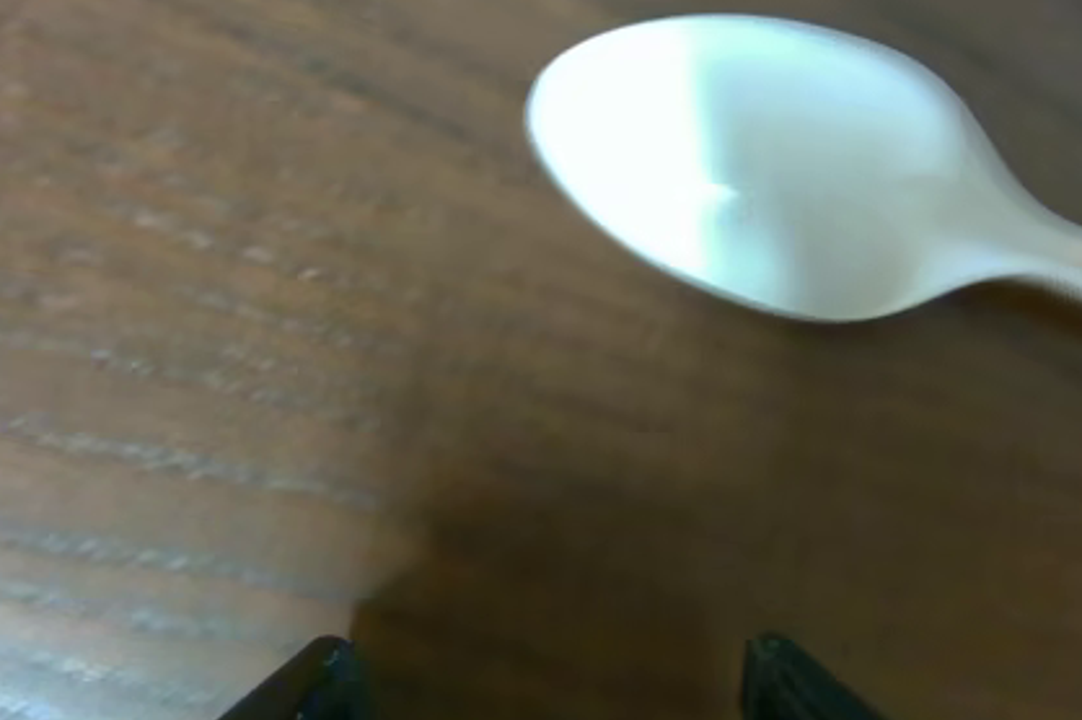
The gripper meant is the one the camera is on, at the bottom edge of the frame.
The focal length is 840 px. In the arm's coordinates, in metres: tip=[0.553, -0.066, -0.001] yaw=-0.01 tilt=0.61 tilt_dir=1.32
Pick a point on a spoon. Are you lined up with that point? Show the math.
Spoon: at (762, 146)
Where the gripper would land, going straight down: (525, 691)
Error right in the image ≈ 0.023 m
Error up in the image ≈ 0.062 m
Image right, in the arm's axes = (cos(yaw), sin(yaw)) = (cos(-0.01), sin(-0.01)) = (1.000, -0.010)
Image up, in the arm's axes = (-sin(yaw), cos(yaw)) = (0.010, 1.000)
Move = error right × image right + error up × image up = 0.023 × (1.000, -0.010) + 0.062 × (0.010, 1.000) = (0.024, 0.062) m
New position = tip + move = (0.553, -0.066) + (0.024, 0.062) = (0.577, -0.004) m
Distance to move = √(0.024² + 0.062²) = 0.066 m
Lined up (within 0.02 m)? 0.066 ≥ 0.02, so no
